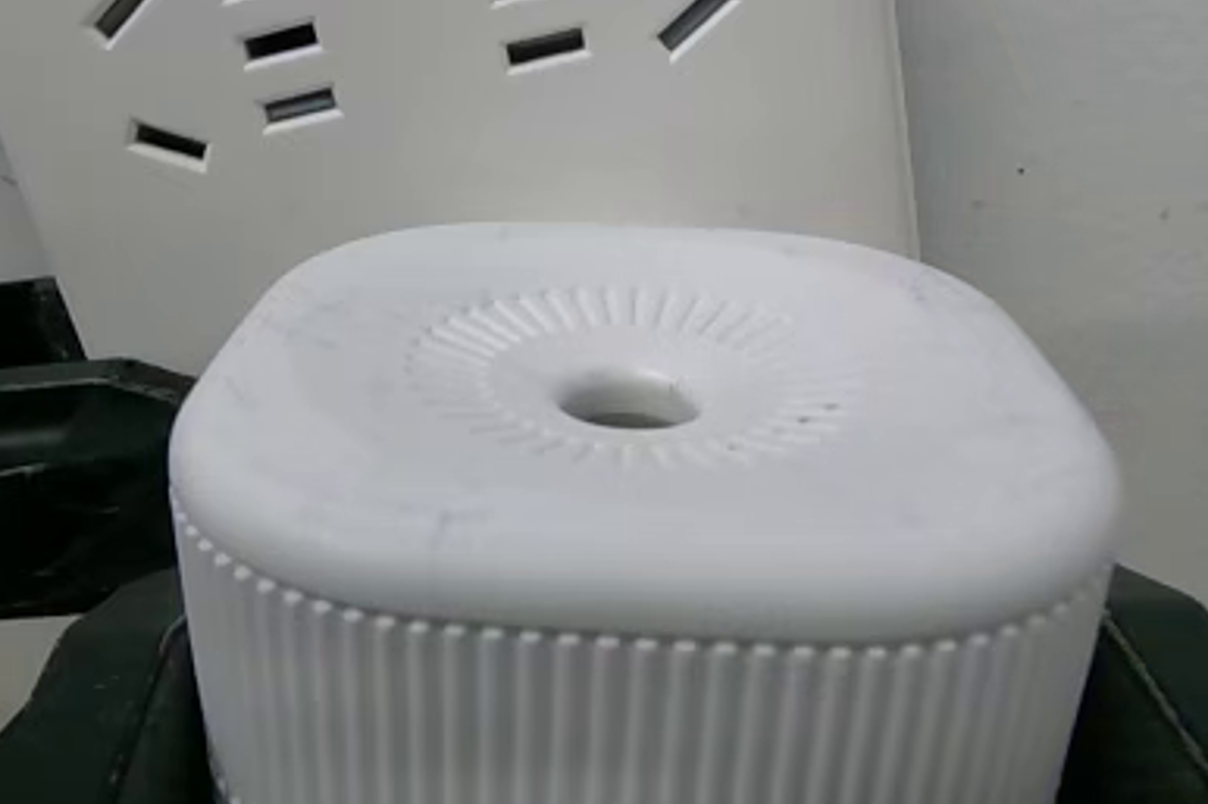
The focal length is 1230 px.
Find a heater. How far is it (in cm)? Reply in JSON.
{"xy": [636, 671], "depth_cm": 6.1}
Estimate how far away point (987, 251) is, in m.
0.15
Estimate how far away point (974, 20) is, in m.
0.14
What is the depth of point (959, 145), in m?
0.15
